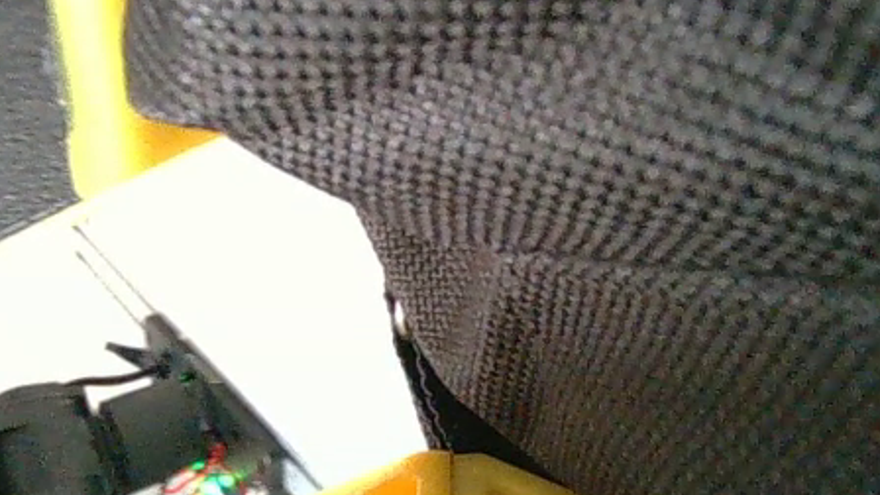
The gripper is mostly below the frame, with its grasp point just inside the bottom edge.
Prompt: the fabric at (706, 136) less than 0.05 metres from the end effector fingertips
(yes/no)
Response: no

